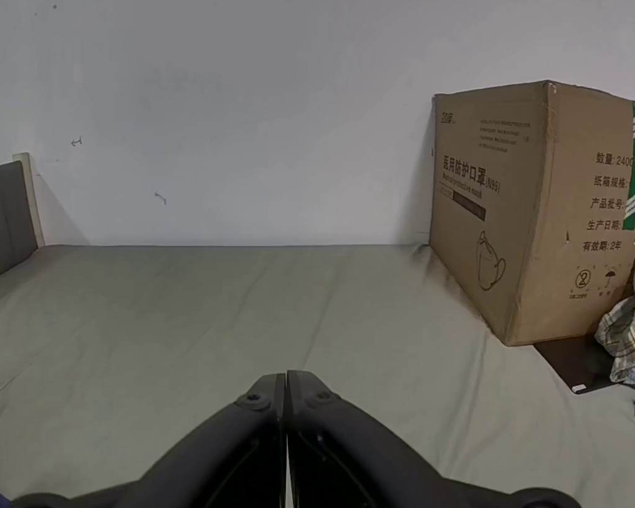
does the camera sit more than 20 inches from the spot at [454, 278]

Yes

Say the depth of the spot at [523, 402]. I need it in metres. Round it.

It's 0.49 metres away.

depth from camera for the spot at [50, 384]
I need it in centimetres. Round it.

Roughly 48 centimetres.

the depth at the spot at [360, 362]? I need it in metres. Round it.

The spot at [360, 362] sits about 0.61 metres away.

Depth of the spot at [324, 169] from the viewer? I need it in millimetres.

1108 millimetres, roughly.

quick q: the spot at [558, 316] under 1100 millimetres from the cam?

Yes

